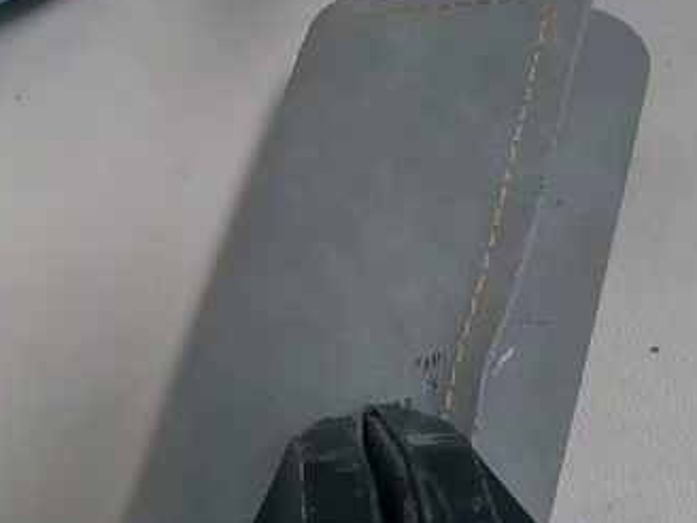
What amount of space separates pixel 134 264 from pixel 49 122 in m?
0.04

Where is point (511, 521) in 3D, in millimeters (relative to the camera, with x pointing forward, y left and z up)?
(69, -14, -22)

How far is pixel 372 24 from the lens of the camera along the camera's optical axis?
0.449ft

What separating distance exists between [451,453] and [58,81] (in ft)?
0.45

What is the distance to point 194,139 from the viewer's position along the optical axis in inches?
6.43

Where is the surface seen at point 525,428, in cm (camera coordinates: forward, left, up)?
(11.0, -2.3, -2.2)

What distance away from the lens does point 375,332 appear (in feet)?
0.35

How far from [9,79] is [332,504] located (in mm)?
147

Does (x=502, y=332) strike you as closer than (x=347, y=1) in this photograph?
Yes

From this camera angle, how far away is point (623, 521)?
11.0cm

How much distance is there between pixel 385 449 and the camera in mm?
81

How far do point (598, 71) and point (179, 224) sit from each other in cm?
7.5

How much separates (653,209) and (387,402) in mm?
56

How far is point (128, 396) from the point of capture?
0.14 meters

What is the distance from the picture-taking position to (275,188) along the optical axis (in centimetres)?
12.8

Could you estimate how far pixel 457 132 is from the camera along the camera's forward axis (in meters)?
0.12

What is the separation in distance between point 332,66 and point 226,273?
0.04 metres

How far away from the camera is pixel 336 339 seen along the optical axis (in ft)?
0.36

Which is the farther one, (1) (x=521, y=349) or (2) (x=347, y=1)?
(2) (x=347, y=1)

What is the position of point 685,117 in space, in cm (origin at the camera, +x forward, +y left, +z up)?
(13.8, -5.2, 2.2)
